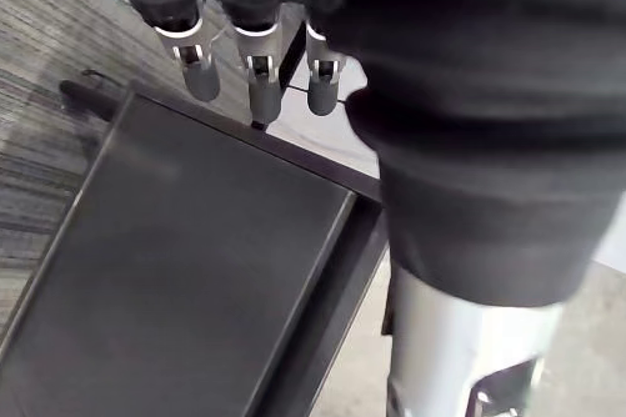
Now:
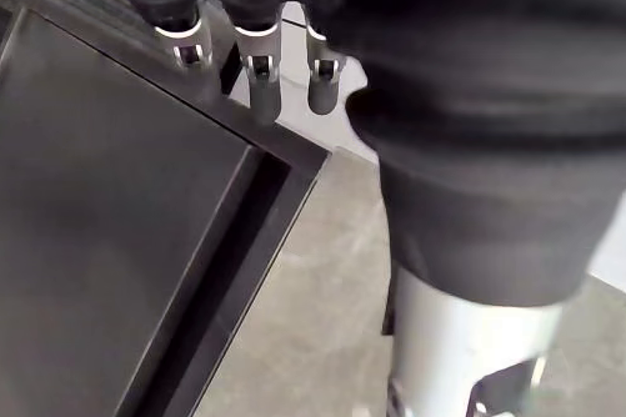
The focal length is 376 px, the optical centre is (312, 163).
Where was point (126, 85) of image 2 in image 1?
[237, 151]
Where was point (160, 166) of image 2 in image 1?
[273, 208]
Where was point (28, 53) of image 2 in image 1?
[136, 127]
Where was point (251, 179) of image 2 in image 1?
[350, 213]
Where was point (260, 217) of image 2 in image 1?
[360, 239]
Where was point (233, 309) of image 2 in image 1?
[345, 303]
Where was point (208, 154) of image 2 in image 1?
[313, 198]
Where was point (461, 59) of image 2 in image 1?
on the gripper
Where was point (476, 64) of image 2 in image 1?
on the gripper
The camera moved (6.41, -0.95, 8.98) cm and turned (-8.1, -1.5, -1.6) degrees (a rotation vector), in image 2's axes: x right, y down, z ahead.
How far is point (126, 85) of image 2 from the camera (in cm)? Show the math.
Same point in image 1: (237, 151)
Lens distortion: small
Without the rotation = (237, 151) rotated by (8.1, 1.5, 1.6) degrees = (247, 95)
Disparity in x = 247 - 126 = 121 px
Pixels from centre = 247 - 312 = -65 px
Depth = (focal length * move right - pixels from centre * move ahead) / disparity = (376 * 6.41 - (-65) * 8.98) / 121 = (2410.16 - (-583.7)) / 121 = 2993.86 / 121 = 24.7 cm
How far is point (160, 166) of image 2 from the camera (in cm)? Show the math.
Same point in image 1: (273, 208)
Lens distortion: small
Without the rotation = (273, 208) rotated by (8.1, 1.5, 1.6) degrees = (283, 154)
Disparity in x = 283 - 160 = 123 px
Pixels from centre = 283 - 312 = -29 px
Depth = (focal length * move right - pixels from centre * move ahead) / disparity = (376 * 6.41 - (-29) * 8.98) / 123 = (2410.16 - (-260.42)) / 123 = 2670.58 / 123 = 21.7 cm
